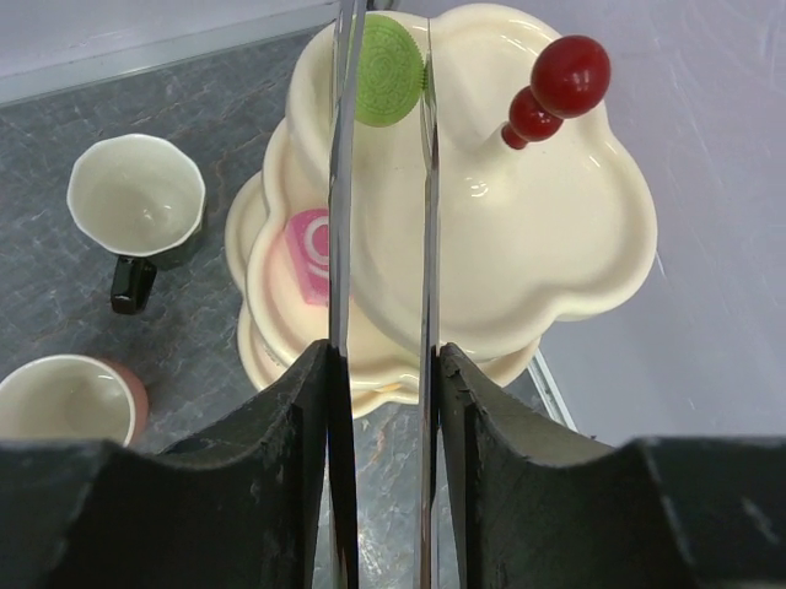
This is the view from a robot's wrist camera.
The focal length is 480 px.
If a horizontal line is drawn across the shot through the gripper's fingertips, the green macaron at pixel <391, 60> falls above it.
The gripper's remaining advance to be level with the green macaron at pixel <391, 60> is 5 inches.
